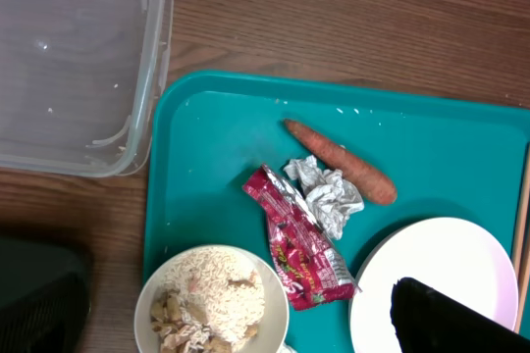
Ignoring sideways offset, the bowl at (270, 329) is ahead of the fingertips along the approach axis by 4.5 inches.
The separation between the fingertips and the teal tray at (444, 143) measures 12.7 inches.
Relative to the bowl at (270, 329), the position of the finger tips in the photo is higher.
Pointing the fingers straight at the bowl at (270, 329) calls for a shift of 1.0 inches right and 6.3 inches down.
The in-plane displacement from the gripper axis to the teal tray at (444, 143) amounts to 8.3 inches right and 1.6 inches down.
